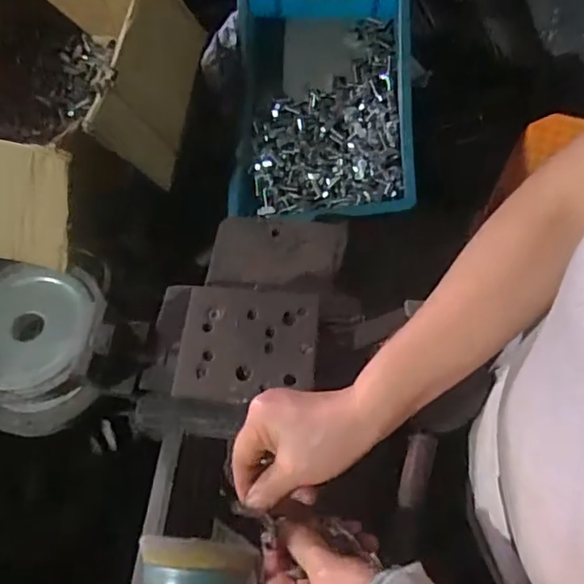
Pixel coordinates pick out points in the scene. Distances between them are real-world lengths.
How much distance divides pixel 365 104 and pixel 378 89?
28 mm

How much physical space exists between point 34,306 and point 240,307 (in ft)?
0.97

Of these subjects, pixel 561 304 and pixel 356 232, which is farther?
pixel 356 232

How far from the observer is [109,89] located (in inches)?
25.87

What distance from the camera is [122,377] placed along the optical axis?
0.51m

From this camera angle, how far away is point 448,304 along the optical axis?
38.1cm

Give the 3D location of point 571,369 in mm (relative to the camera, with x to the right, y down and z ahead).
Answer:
(122, 33, 251)

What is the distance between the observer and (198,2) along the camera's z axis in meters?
0.99

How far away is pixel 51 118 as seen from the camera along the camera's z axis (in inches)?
33.28

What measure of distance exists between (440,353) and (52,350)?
0.44 meters

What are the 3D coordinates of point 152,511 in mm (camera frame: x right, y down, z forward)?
(-112, 177, 505)

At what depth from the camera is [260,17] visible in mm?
879

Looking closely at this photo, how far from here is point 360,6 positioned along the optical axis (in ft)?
2.81

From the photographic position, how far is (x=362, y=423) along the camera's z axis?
389 millimetres

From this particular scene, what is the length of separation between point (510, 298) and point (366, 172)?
450 millimetres

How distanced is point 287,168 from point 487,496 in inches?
20.26

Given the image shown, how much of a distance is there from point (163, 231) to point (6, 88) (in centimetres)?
30.8

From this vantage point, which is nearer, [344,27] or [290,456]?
[290,456]

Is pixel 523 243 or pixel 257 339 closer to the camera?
pixel 523 243

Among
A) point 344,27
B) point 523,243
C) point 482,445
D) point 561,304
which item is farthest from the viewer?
point 344,27

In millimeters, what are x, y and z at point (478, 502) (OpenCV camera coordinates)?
(146, 162, 461)

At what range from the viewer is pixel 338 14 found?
888 mm

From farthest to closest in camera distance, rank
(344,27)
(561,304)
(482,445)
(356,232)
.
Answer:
(344,27) → (356,232) → (482,445) → (561,304)
